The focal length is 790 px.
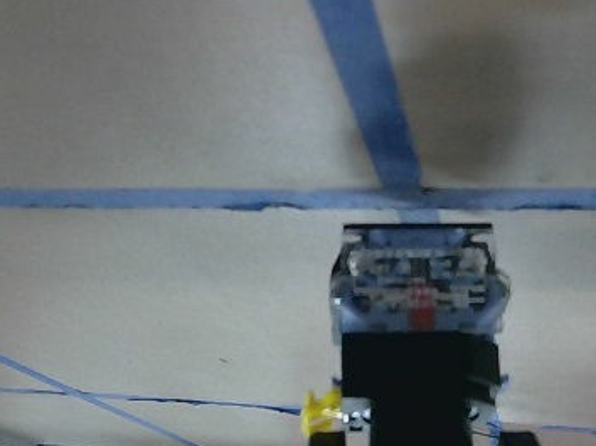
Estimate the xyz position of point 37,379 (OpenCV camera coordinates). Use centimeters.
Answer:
(-14.1, 8.5, 43.7)

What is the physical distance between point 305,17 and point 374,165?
0.047 m

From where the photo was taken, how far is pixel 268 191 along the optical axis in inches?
7.42

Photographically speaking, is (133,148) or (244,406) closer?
(133,148)

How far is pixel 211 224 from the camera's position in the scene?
0.695 ft

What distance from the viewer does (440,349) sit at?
14.7 cm

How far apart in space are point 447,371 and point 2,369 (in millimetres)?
339

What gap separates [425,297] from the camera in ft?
0.498

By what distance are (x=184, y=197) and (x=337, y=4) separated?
0.086 meters

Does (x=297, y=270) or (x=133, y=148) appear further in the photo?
(x=297, y=270)

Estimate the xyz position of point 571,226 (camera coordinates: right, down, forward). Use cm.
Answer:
(6.4, 0.1, 18.0)

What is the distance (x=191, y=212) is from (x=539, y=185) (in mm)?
89

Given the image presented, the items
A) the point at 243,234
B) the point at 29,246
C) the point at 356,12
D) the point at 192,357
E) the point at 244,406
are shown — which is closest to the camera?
the point at 356,12

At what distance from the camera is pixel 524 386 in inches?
12.38

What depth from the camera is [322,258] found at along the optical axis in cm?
22.1

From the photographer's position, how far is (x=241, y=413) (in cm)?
45.1

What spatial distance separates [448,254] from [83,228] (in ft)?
0.380

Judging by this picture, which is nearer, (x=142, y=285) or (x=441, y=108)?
(x=441, y=108)

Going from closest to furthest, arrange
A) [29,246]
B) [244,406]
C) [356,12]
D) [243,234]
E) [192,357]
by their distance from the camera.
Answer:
[356,12]
[243,234]
[29,246]
[192,357]
[244,406]

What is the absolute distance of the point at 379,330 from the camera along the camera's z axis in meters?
0.150

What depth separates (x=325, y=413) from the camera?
152mm

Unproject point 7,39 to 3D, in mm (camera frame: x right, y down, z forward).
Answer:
(-52, -33, 150)
